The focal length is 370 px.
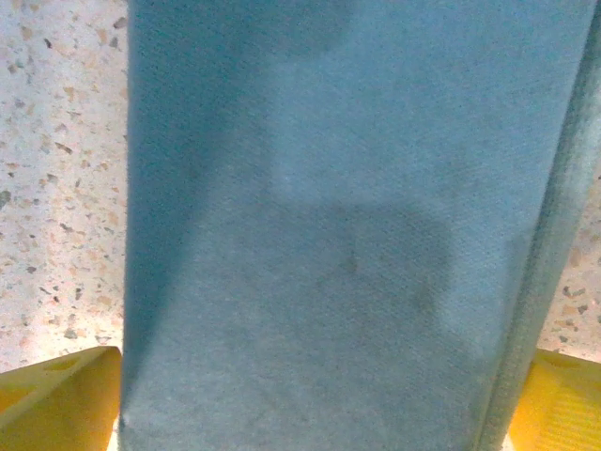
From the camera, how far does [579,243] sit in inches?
3.61

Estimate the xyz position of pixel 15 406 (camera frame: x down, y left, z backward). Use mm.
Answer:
(31, 50, -64)

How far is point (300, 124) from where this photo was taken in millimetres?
79

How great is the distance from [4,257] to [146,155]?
0.217ft

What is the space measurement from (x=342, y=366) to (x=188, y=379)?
1.52 inches

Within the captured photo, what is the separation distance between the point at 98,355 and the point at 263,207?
51 millimetres

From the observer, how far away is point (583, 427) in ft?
0.210

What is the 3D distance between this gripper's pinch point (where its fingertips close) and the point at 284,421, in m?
0.016

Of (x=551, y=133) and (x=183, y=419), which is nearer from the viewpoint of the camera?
(x=551, y=133)

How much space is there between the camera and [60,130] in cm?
9.8

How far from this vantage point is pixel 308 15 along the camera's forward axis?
0.073 meters

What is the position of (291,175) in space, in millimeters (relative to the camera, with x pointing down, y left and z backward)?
(-12, 2, -82)

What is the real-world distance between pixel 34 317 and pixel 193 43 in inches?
3.79

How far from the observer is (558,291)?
95 mm

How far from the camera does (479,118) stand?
0.075 m

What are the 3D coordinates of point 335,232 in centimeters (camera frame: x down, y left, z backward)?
(0.1, -0.8, -8.3)

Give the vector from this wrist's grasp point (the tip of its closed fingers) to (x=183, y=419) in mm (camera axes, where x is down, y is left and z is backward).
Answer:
(14, 32, -1)

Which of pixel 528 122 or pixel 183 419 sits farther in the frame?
pixel 183 419

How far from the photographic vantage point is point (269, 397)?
9.3 centimetres

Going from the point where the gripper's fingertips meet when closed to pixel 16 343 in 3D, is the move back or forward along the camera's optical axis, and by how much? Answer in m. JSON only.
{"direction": "forward", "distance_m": 0.022}

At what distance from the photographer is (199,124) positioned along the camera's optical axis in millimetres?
79

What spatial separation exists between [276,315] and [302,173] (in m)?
0.035

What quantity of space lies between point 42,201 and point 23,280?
0.026m

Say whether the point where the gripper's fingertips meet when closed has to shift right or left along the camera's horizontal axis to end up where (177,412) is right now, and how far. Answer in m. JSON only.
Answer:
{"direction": "left", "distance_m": 0.033}
